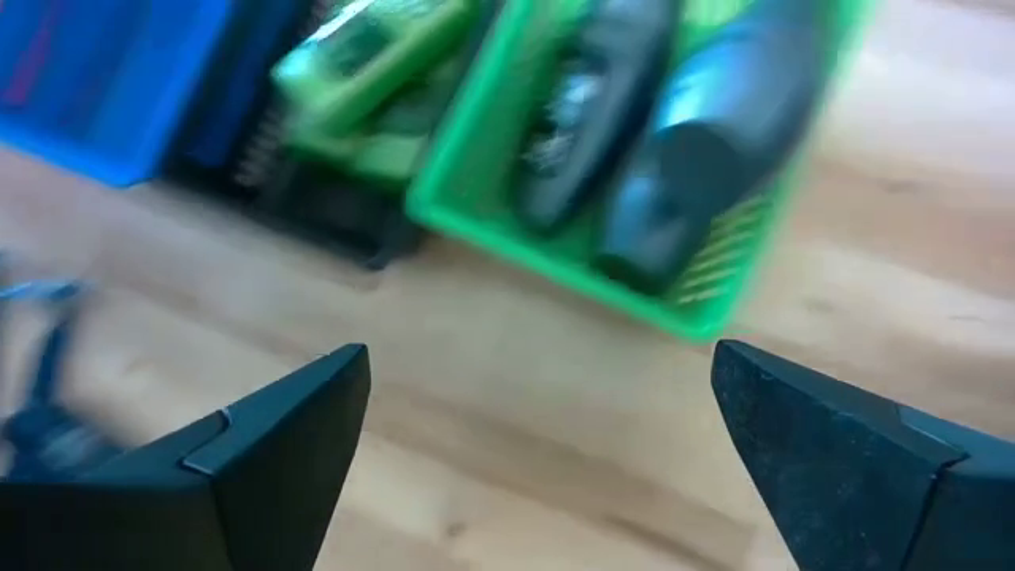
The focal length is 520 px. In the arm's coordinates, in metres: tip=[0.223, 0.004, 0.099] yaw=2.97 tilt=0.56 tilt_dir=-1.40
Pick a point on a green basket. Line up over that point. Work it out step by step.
Green basket: pixel (460, 195)
Going straight down, the gripper lands at: (585, 371)
Gap right in the picture ~ -0.044 m
Gap up in the picture ~ 0.066 m
Picture right, in the arm's axes = (cos(yaw), sin(yaw)) = (cos(2.97), sin(2.97)) = (-0.985, 0.171)
Picture up, in the arm's axes = (-sin(yaw), cos(yaw)) = (-0.171, -0.985)
Move = gap right * picture right + gap up * picture up = -0.044 * (-0.985, 0.171) + 0.066 * (-0.171, -0.985) = (0.032, -0.073) m
New position = tip + move = (0.223, 0.004) + (0.032, -0.073) = (0.255, -0.069) m
Distance to move = sqrt(0.032**2 + (-0.073)**2) = 0.080 m
Lined up before the move (within 0.02 m)? 0.080 >= 0.02, so no
